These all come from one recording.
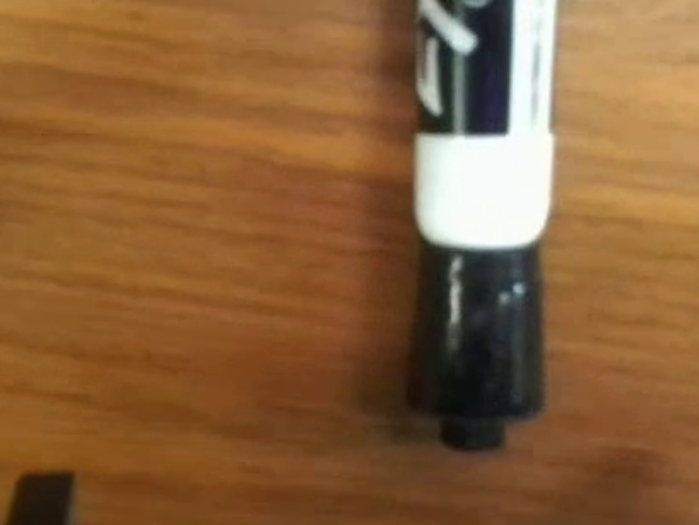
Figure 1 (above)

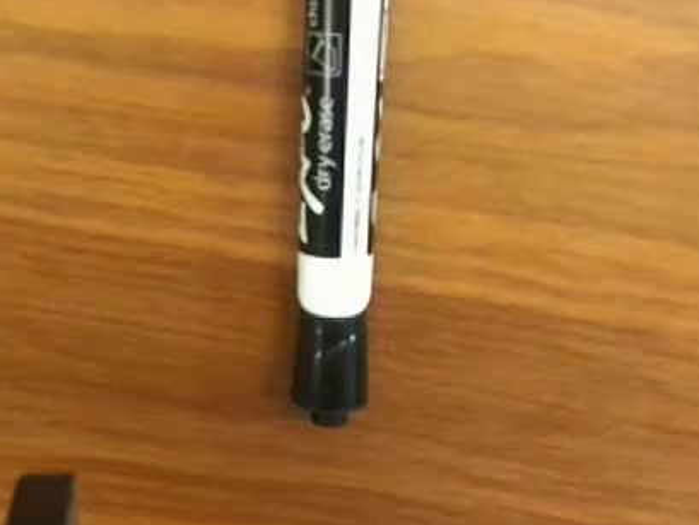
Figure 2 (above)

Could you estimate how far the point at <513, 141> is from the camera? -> Depth: 30.4 centimetres.
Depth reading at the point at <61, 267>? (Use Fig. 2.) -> Roughly 30.4 centimetres from the viewpoint.
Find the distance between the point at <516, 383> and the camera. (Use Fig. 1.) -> 17.6 centimetres or so.
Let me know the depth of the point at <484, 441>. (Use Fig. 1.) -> I'd estimate 18.1 centimetres.
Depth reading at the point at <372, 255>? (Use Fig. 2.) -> 29.6 centimetres or so.
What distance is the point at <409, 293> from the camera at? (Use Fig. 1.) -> 18.4 centimetres, roughly.
